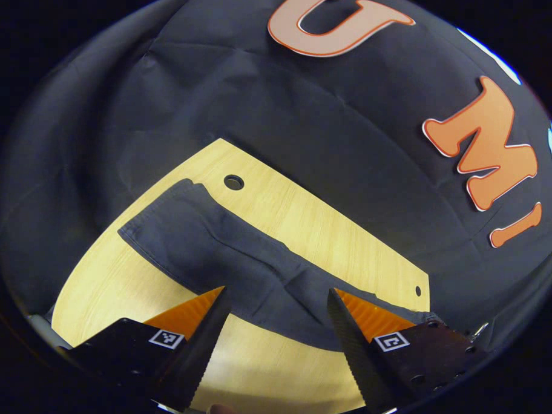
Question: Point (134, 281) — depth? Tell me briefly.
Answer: 24.7 cm.

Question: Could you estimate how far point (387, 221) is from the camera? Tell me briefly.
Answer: Somewhere near 58.3 cm.

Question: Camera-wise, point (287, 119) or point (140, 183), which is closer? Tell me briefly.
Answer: Point (287, 119), it seems.

